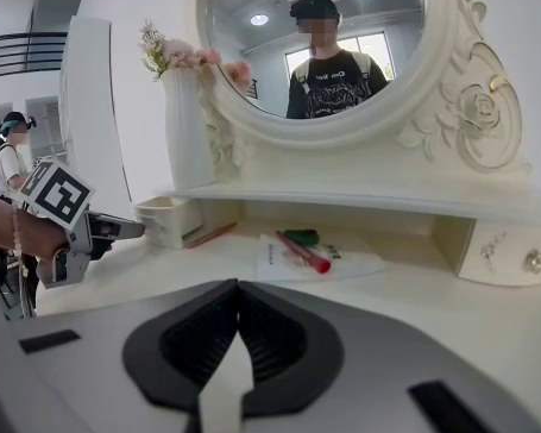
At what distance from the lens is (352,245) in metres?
0.255

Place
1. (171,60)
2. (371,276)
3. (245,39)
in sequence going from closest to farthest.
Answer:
(371,276) < (171,60) < (245,39)

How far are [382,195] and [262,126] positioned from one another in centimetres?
22.9

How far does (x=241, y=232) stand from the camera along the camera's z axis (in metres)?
0.332

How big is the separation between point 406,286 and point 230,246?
0.245 m

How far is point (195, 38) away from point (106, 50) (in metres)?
0.911

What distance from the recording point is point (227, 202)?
360 millimetres

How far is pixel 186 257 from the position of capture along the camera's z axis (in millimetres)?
265

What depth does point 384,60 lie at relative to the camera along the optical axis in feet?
5.692

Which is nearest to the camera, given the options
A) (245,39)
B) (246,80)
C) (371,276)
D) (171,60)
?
(371,276)

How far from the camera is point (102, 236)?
19.9 centimetres

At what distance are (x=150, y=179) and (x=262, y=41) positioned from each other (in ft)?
10.434

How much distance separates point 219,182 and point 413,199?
31.4 centimetres

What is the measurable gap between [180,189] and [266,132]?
198 millimetres

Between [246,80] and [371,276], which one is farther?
[246,80]

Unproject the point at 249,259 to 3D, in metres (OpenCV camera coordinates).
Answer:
(-0.030, 0.062, 0.252)

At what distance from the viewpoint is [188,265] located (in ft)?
0.804

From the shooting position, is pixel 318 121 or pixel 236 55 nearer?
pixel 318 121

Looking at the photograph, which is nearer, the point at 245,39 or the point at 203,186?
the point at 203,186

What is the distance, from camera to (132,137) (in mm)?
643

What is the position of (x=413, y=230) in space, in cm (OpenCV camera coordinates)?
(22.6, 2.6, 25.2)

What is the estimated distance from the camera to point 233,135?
13.91 inches

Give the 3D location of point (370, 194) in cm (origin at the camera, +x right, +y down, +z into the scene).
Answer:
(11.1, -2.2, 18.9)
